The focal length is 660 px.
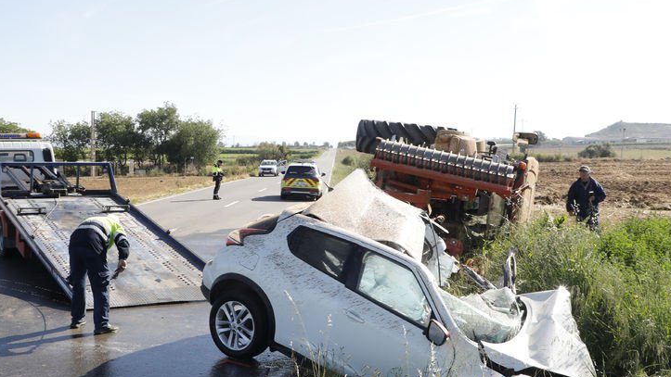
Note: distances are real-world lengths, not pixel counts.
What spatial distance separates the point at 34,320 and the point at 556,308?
5982 mm

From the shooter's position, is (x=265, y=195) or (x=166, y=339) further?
(x=265, y=195)

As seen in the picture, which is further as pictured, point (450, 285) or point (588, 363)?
point (450, 285)

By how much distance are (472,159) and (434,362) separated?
23.2 feet

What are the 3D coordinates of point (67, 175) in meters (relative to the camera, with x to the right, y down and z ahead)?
(-6.15, -0.30, 14.71)

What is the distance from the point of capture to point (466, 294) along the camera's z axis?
8.01 meters

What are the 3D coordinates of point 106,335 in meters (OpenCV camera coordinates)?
(-2.60, 1.67, 7.32)

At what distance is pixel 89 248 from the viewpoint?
7.40 metres

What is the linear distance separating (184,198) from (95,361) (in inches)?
911

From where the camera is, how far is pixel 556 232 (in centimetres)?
937

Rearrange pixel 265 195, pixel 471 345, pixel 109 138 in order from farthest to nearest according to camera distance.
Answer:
pixel 109 138
pixel 265 195
pixel 471 345

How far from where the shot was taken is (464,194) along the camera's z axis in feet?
38.4

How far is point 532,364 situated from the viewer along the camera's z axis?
4.77m

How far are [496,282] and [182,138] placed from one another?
235ft

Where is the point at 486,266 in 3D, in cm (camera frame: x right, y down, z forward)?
(220, 114, 987)

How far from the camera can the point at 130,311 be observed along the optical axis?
8.49 meters

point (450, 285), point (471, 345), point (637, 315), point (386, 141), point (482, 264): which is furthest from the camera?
point (386, 141)

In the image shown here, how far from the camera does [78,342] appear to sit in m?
7.03

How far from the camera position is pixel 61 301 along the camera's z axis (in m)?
8.93

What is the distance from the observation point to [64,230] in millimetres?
10334

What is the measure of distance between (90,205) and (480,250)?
276 inches

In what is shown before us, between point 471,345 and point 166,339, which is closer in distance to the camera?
point 471,345

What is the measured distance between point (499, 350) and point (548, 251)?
4.27 meters
